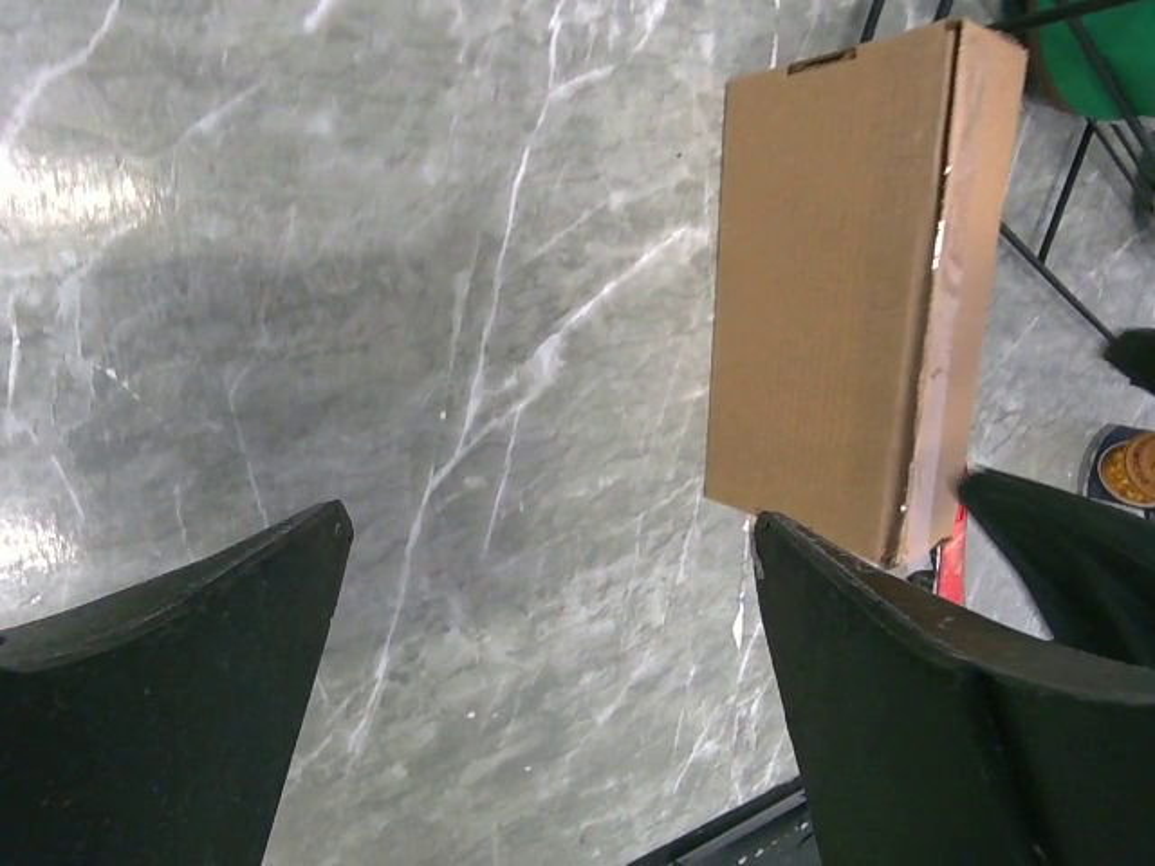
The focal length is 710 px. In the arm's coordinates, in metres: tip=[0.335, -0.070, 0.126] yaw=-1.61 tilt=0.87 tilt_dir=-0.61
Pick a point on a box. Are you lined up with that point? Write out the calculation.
Box: pixel (868, 154)
Where the gripper would land if lowered vertically: (383, 436)
Offset right in the image ≈ 0.149 m
Offset up in the image ≈ 0.097 m
Image right, in the arm's axes = (cos(yaw), sin(yaw)) = (cos(-1.61), sin(-1.61)) = (-0.039, -0.999)
Image up, in the arm's axes = (-sin(yaw), cos(yaw)) = (0.999, -0.039)
Move = offset right * image right + offset up * image up = 0.149 * (-0.039, -0.999) + 0.097 * (0.999, -0.039) = (0.091, -0.153) m
New position = tip + move = (0.335, -0.070) + (0.091, -0.153) = (0.426, -0.223) m
Length of the move = sqrt(0.091^2 + (-0.153)^2) = 0.178 m
Lined up (within 0.02 m)? 0.178 >= 0.02, so no
